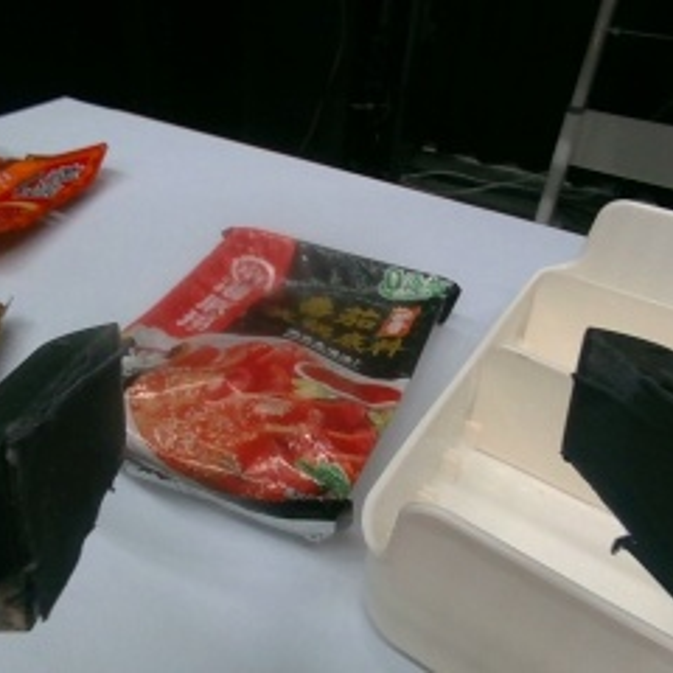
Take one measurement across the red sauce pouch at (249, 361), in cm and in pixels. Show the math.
Actual size ≈ 13.5 cm
Edges: (138, 320), (390, 414)
Size in pixels = √((390 − 138)² + (414 − 320)²) = 269 px
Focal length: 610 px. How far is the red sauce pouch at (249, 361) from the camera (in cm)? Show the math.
Depth = focal length × actual size ÷ size in pixels = 610 × 13.5 ÷ 269 = 30.6 cm
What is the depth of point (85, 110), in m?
0.674
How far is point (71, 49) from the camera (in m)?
1.493
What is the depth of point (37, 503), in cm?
6.9
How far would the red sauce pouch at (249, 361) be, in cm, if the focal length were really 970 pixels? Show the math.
Depth = focal length × actual size ÷ size in pixels = 970 × 13.5 ÷ 269 = 48.7 cm
